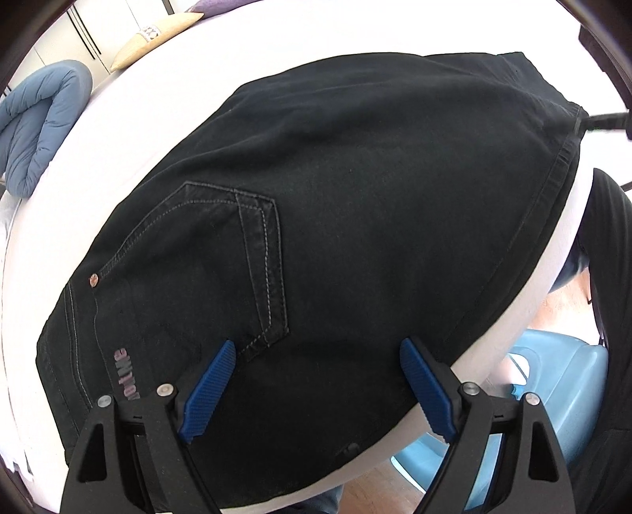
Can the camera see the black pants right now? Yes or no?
Yes
